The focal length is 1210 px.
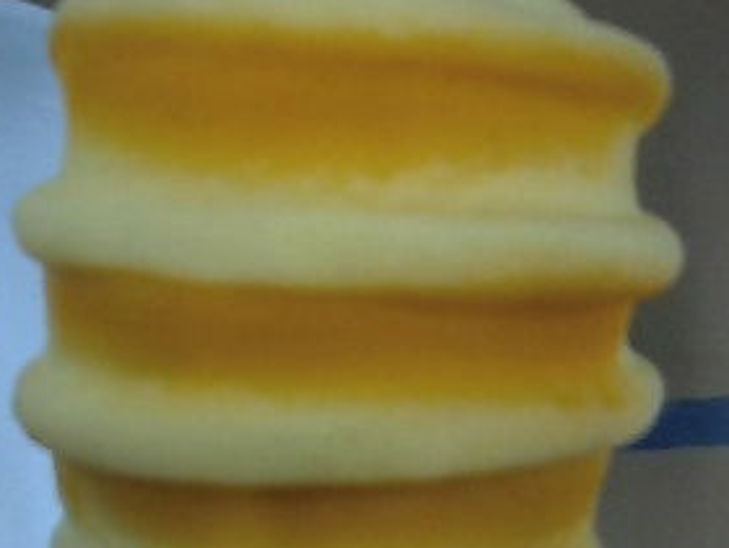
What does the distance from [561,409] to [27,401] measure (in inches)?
2.00

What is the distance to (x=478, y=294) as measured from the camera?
105 mm

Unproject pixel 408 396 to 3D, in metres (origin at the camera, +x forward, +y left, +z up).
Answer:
(0.107, -0.004, -0.011)

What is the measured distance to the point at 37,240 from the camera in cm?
11.1

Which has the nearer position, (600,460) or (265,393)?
(265,393)

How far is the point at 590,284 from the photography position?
116mm

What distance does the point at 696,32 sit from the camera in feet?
0.73

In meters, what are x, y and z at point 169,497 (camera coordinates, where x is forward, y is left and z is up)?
(0.107, 0.017, -0.020)

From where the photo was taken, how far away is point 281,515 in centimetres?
10.6

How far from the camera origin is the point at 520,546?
0.380ft

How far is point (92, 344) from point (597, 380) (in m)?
0.05

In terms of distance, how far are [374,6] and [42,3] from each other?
5.39 inches

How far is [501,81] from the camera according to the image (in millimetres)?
107

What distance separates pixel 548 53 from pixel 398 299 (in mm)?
27

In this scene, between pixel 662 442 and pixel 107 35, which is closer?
pixel 107 35

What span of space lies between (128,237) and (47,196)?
0.01 meters

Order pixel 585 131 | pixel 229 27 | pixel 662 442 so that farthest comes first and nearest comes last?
1. pixel 662 442
2. pixel 585 131
3. pixel 229 27

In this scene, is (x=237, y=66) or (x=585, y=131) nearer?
(x=237, y=66)

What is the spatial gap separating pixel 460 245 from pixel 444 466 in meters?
0.02

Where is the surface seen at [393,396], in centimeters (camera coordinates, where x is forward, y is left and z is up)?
(10.6, -0.2, -1.1)

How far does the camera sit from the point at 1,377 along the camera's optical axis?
235 millimetres

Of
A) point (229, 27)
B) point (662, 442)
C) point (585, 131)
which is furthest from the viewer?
point (662, 442)

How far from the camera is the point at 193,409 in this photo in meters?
0.10
